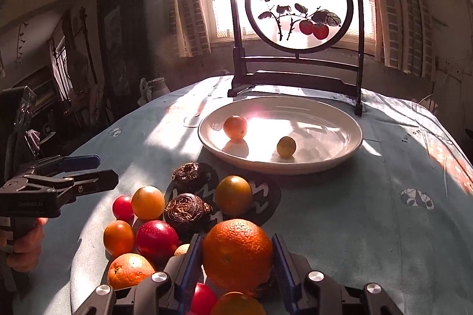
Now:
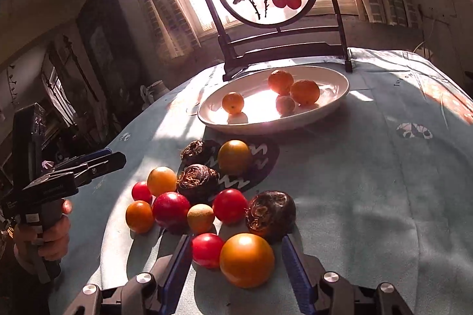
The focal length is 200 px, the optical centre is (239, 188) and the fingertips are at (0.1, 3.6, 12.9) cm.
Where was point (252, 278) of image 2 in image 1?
out of view
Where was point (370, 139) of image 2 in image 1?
[374, 200]
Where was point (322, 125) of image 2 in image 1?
[327, 173]
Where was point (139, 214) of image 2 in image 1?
[118, 236]
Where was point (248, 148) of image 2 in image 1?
[248, 186]
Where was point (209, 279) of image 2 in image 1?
out of view
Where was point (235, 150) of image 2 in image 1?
[234, 189]
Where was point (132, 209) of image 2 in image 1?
[111, 230]
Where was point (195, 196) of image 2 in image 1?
[183, 231]
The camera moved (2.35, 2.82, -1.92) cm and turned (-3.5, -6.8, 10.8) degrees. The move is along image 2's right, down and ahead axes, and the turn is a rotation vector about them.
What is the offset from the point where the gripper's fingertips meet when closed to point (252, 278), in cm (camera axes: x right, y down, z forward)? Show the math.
Same point in image 1: out of view, so can't triangulate
Depth ≈ 12.0 cm
Right of the camera ≈ 0.9 cm
Down from the camera ≈ 5.8 cm
From the fingertips = (right, down, depth) − fingertips = (0.9, 5.8, 12.0) − (0.1, 3.6, 12.9) = (0.8, 2.2, -0.9) cm
Is that point where the fingertips would close? no
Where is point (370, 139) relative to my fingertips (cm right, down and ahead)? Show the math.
Same point in image 1: (374, 200)
Lens distortion: large, but it has little effect on this depth
Without the rotation = (374, 200) rotated by (3.5, 6.8, -10.8) degrees = (411, 158)
Shift in x = 411 − 370 = 41 px
Pixels from centre = 411 − 239 = 172 px
Depth = (focal length × move right − pixels from centre × move ahead) / shift = (200 × 2.35 − 172 × (-1.92)) / 41 = (470 − (-330.24)) / 41 = 800.24 / 41 = 19.5 cm
Right of the camera ≈ 15.6 cm
Down from the camera ≈ -5.8 cm
From the fingertips = (right, down, depth) − fingertips = (15.6, -5.8, 19.5) − (0.1, 3.6, 12.9) = (15.5, -9.4, 6.6) cm
Is that point where the fingertips would close? no
